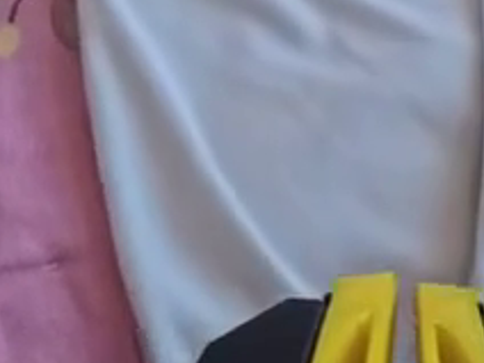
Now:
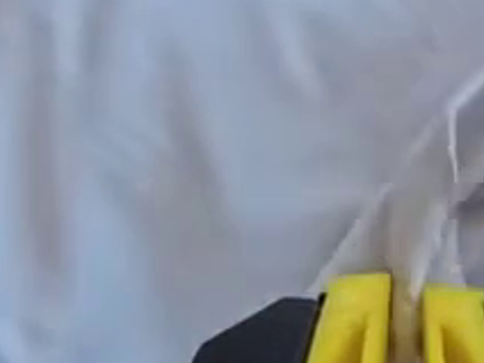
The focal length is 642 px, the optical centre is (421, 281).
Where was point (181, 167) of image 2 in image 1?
[403, 130]
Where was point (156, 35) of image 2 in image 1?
[415, 33]
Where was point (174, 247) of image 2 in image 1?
[378, 181]
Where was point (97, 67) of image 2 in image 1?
[366, 35]
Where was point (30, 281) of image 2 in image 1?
[266, 157]
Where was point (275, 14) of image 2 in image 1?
out of view
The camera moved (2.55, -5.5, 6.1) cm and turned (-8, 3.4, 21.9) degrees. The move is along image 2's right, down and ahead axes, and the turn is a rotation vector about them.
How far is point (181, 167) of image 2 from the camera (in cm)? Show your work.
Match in image 1: (403, 130)
Lens distortion: too large to triangulate
Depth by eye: about 20.7 cm
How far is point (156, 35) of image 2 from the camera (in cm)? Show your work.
Match in image 1: (415, 33)
Lens distortion: too large to triangulate
Depth by eye: about 21.3 cm
